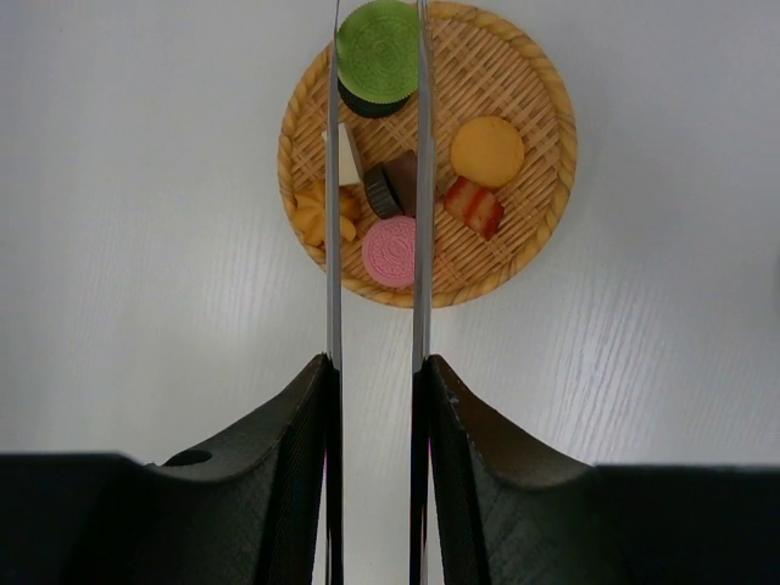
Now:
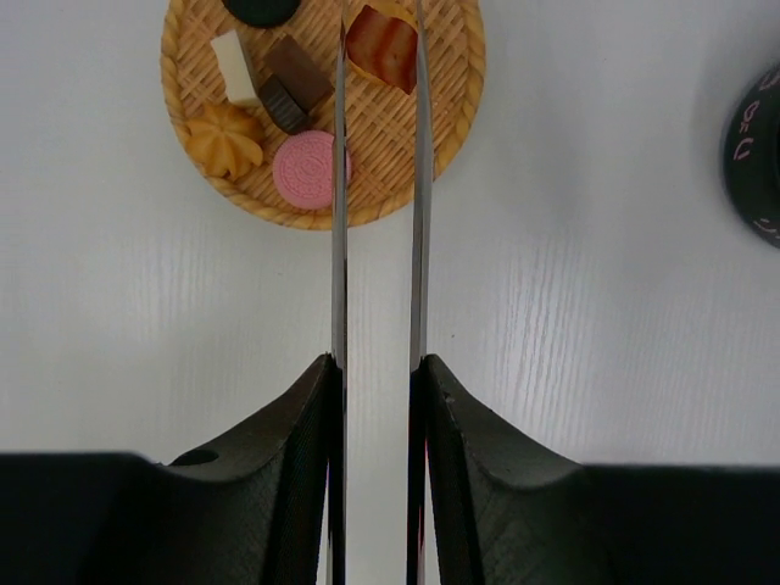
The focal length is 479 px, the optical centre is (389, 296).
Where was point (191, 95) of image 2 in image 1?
[301, 170]
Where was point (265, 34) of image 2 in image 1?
[371, 123]
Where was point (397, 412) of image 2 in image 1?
hidden
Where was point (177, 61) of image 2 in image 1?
[293, 139]
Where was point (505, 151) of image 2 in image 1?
[581, 256]
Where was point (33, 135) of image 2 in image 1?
[163, 182]
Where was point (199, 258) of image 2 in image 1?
[285, 309]
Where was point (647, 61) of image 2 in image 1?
[740, 189]
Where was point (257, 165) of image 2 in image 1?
[349, 240]
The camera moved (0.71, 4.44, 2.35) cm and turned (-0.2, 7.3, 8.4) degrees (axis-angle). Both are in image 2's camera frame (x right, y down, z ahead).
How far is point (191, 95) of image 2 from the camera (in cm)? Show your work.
In image 1: (301, 170)
Lens distortion: small
With the camera's turn undone = (301, 170) rotated by (0.2, -7.3, -8.4) degrees = (218, 183)
Disparity in y = 183 - 95 = 88 px
Pixels from centre = 183 - 296 = -113 px
Depth = (focal length * move down - pixels from centre * move ahead) / disparity = (479 * 4.44 - (-113) * 2.35) / 88 = (2126.76 - (-265.55)) / 88 = 2392.31 / 88 = 27.2 cm
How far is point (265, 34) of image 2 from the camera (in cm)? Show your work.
In image 1: (371, 123)
Lens distortion: small
With the camera's turn undone = (371, 123) rotated by (0.2, -7.3, -8.4) degrees = (284, 127)
Disparity in y = 127 - 34 = 93 px
Pixels from centre = 127 - 296 = -169 px
Depth = (focal length * move down - pixels from centre * move ahead) / disparity = (479 * 4.44 - (-169) * 2.35) / 93 = (2126.76 - (-397.15)) / 93 = 2523.91 / 93 = 27.1 cm
